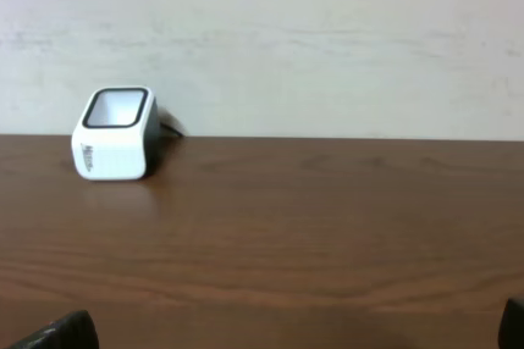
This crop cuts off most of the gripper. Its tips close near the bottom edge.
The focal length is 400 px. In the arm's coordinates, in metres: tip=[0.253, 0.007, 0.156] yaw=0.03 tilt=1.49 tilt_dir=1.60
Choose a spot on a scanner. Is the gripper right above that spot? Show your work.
Scanner: at (116, 134)
Spot straight below the gripper: below the picture
Offset right in the picture ≈ -0.209 m
Offset up in the picture ≈ 0.379 m
Picture right, in the arm's axes = (cos(yaw), sin(yaw)) = (cos(0.03), sin(0.03)) = (1.000, 0.030)
Picture up, in the arm's axes = (-sin(yaw), cos(yaw)) = (-0.030, 1.000)
Move = offset right × picture right + offset up × picture up = -0.209 × (1.000, 0.030) + 0.379 × (-0.030, 1.000) = (-0.220, 0.373) m
Goal = tip + move = (0.253, 0.007) + (-0.220, 0.373) = (0.033, 0.380) m
Distance to move = √((-0.220)² + 0.373²) = 0.433 m
Lined up (within 0.02 m)? 0.433 ≥ 0.02, so no
